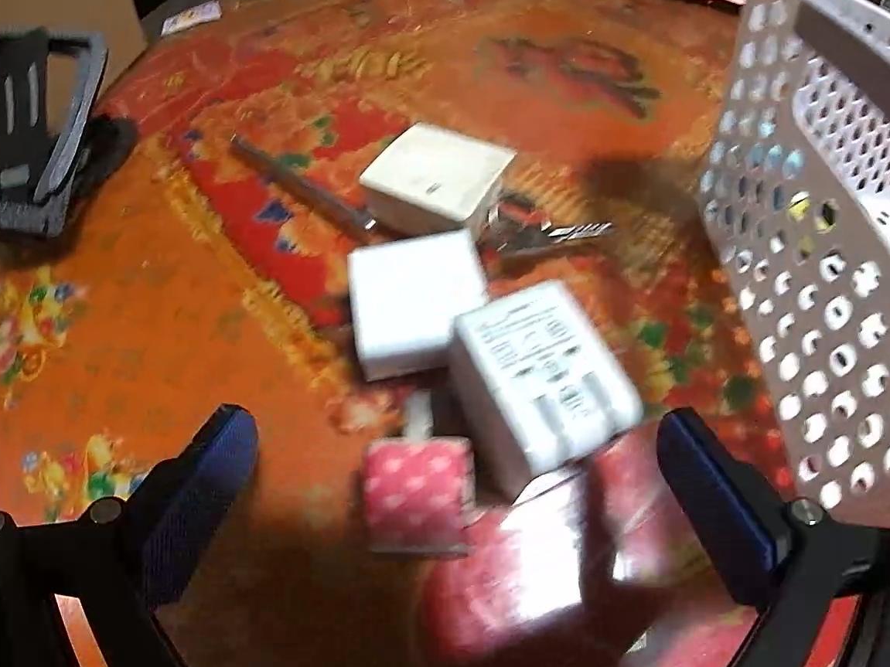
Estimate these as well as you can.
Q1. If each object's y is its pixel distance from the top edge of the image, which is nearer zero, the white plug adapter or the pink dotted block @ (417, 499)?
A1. The white plug adapter.

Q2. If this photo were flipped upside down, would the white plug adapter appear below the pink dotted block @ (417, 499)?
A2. Yes.

